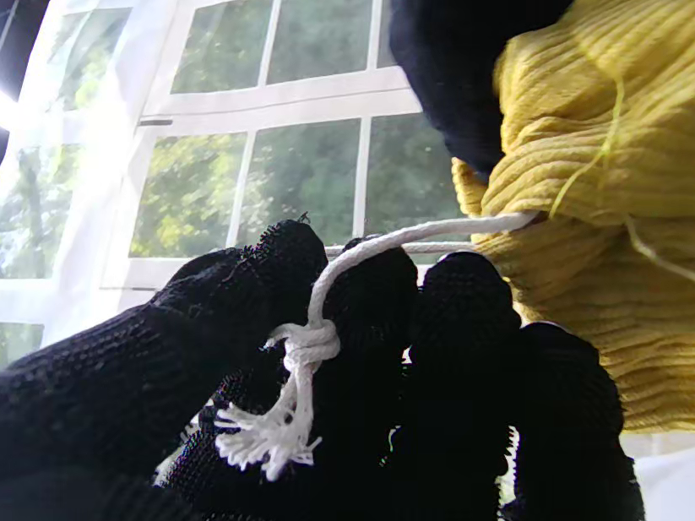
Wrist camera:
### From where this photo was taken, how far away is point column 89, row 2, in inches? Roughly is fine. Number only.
31

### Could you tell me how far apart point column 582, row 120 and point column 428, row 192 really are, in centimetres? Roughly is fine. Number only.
44

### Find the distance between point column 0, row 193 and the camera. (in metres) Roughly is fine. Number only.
0.69

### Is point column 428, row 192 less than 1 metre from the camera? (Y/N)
Y

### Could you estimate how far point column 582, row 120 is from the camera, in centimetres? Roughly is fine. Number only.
12

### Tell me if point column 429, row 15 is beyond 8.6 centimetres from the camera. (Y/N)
Y

